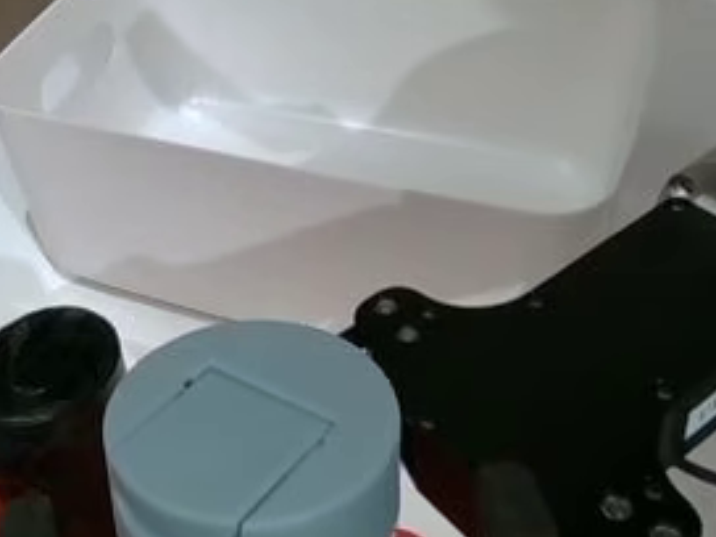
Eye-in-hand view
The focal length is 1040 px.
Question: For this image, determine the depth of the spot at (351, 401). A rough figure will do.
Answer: 0.18 m

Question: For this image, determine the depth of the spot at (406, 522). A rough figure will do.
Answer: 0.44 m

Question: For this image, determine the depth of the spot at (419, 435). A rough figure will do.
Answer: 0.23 m

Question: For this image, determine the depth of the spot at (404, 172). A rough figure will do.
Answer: 0.61 m

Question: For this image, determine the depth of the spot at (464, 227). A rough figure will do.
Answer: 0.41 m

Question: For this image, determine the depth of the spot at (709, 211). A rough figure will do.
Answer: 0.27 m

